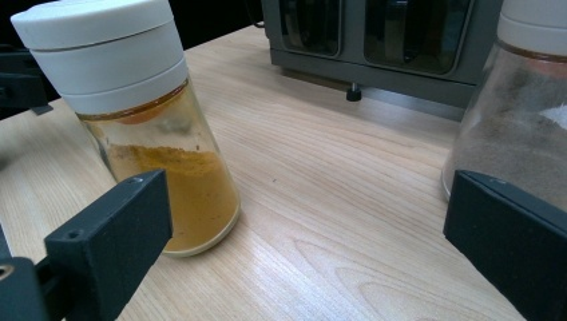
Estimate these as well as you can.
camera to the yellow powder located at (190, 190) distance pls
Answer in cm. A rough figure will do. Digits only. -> 14
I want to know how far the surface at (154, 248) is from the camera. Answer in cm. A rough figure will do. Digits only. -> 8
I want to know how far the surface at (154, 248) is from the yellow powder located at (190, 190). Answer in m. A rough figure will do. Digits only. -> 0.07
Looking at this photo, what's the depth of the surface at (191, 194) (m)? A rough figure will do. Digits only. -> 0.15
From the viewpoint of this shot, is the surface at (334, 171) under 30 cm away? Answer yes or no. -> yes
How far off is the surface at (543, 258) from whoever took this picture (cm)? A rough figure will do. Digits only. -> 6
